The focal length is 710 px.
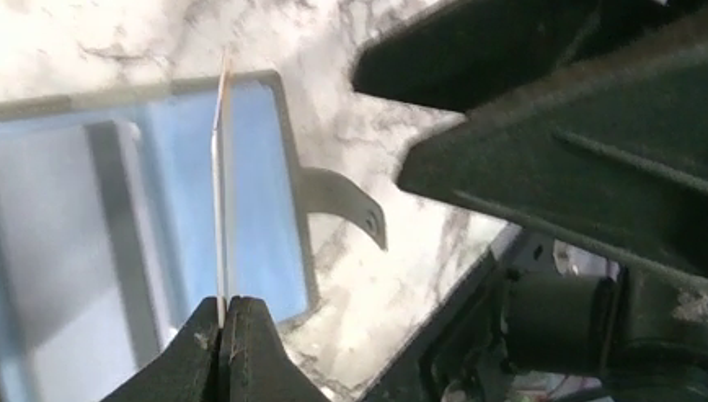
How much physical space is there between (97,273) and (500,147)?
0.130 meters

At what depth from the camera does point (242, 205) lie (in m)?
0.278

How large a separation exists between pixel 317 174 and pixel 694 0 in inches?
6.43

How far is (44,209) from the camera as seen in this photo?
20.2 centimetres

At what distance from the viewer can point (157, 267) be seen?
0.780 ft

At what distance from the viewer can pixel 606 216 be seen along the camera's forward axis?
17.9 centimetres

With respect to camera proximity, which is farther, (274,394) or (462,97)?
(462,97)

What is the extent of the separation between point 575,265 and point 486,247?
0.306ft

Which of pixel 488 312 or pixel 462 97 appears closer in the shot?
pixel 462 97

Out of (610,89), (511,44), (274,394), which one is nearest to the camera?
(274,394)

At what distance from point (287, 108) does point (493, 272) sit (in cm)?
20.5

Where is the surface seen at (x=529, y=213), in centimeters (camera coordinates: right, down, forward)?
(4.1, 0.3, 17.6)

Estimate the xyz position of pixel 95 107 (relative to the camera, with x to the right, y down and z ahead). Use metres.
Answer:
(-0.086, -0.031, 0.226)

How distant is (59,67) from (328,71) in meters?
0.143

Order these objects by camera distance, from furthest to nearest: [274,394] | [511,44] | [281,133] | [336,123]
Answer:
[336,123]
[281,133]
[511,44]
[274,394]

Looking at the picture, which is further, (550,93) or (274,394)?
(550,93)

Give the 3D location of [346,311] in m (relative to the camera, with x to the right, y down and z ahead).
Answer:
(-0.004, 0.053, 0.342)

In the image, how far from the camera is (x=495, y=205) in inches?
6.82

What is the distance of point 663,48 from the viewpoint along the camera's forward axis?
160mm

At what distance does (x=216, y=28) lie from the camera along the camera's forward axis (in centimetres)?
27.8

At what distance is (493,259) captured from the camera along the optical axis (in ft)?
1.523

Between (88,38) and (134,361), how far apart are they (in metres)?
0.110

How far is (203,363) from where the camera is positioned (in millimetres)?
101
